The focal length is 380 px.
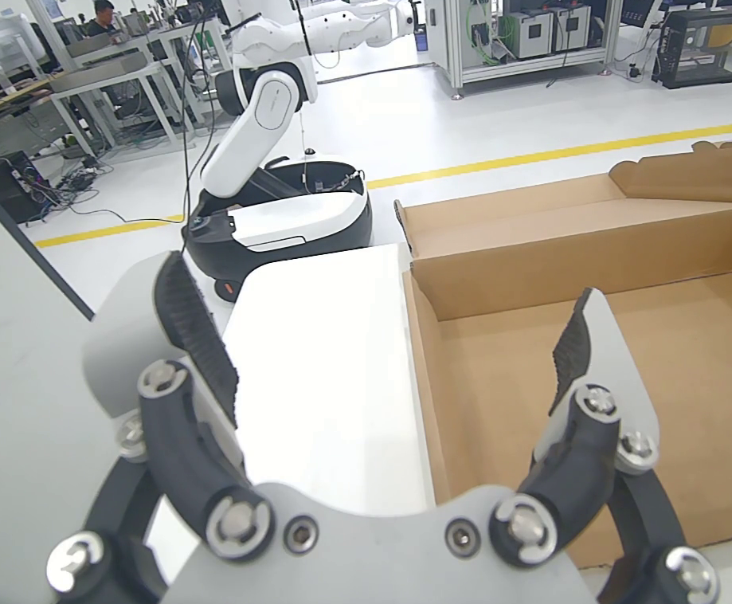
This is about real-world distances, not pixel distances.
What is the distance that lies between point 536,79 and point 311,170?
220.0 cm

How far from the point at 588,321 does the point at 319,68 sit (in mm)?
4633

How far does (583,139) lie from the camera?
1.974m

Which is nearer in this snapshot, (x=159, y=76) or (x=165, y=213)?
(x=165, y=213)

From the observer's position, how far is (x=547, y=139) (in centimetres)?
204.9

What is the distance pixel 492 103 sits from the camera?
2523 mm

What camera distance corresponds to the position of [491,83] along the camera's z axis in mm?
2797

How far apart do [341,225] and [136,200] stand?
6.245ft

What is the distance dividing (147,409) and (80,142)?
4.187m

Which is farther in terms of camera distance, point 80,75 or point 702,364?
point 80,75

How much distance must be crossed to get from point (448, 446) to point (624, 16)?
378.8 centimetres

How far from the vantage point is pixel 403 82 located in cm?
315.5

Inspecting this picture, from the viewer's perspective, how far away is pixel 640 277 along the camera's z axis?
33.3cm

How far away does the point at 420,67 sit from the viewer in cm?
344.5

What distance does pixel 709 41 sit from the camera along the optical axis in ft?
6.903

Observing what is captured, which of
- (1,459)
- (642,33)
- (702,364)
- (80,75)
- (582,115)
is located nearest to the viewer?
(702,364)

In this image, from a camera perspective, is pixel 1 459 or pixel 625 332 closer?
pixel 625 332

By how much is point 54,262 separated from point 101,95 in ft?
6.647

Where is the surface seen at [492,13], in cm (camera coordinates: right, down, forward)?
(91.6, -208.4, 251.3)

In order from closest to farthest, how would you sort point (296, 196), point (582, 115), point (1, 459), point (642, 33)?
point (1, 459) → point (296, 196) → point (582, 115) → point (642, 33)

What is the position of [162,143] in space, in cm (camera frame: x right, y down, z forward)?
(-173.8, -135.2, 316.5)

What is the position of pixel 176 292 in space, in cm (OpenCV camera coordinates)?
(-4.8, -0.2, 9.7)

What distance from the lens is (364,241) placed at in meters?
1.455
